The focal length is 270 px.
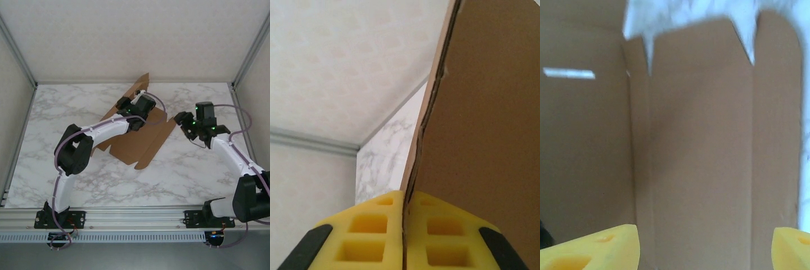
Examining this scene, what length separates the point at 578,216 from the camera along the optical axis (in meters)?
0.362

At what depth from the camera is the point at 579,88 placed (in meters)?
0.353

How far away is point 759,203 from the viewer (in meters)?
0.249

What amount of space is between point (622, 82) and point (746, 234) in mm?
258

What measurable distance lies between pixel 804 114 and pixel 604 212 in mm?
294

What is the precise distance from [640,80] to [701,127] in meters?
0.129

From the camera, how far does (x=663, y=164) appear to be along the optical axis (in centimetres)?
35.9

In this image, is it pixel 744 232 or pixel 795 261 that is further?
pixel 744 232

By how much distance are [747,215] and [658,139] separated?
0.154 m

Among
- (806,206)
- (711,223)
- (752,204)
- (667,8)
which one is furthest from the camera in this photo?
(667,8)

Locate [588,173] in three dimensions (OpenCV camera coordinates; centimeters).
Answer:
(-11.1, 4.9, 36.7)

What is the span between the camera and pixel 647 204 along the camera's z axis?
0.397 metres

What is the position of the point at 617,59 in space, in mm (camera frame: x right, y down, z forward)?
(-79, -105, 387)

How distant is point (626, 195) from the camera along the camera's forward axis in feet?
1.339

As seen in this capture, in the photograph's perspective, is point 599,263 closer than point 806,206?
Yes

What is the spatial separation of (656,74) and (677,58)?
42mm

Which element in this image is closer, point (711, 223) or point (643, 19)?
point (711, 223)

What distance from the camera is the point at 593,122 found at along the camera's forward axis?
36.7 centimetres

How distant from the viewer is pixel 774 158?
23.3cm

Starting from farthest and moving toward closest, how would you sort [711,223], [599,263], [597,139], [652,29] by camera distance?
[597,139], [652,29], [711,223], [599,263]

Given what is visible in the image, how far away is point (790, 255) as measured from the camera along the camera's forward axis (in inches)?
2.85

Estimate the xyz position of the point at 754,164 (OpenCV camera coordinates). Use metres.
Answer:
(0.075, 0.027, 0.250)

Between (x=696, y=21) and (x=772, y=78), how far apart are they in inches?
4.45
